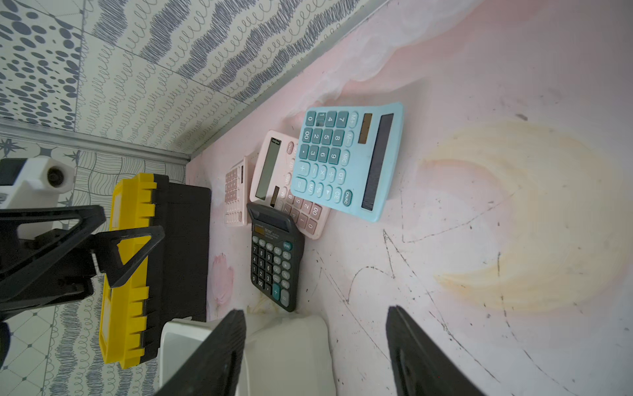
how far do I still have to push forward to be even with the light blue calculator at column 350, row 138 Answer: 20.3 centimetres.
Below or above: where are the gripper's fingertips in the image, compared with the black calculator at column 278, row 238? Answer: Below.
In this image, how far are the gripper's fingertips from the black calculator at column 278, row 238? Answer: 25.5 centimetres.
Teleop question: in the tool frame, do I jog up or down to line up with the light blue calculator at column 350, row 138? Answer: Up.
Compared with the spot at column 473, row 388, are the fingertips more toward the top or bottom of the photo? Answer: Top.
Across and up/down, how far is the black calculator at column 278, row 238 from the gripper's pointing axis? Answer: 5.7 centimetres to the left; 12.3 centimetres down.
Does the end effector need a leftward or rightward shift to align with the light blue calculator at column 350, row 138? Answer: Right.
